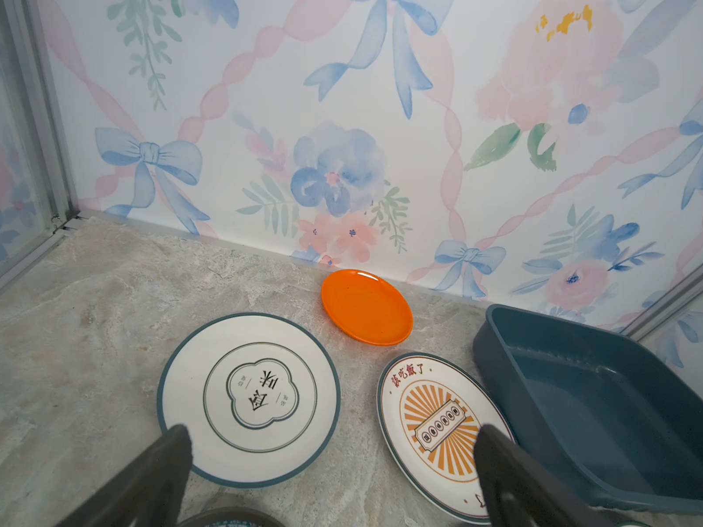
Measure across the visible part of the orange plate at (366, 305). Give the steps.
Real span ≈ 14.9 cm
Edge pixels: (322, 285), (412, 330)
Span in the image = √((412 − 322)² + (330 − 285)²) = 101 px
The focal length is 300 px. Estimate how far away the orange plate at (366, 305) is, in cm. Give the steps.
Depth = focal length × real span ÷ span in the image = 300 × 14.9 ÷ 101 = 44.3 cm
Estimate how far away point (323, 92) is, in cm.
40.6
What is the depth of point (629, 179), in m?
0.506
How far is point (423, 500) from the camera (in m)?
0.290
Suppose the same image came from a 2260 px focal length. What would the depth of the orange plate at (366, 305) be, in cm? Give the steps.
Depth = focal length × real span ÷ span in the image = 2260 × 14.9 ÷ 101 = 333.4 cm
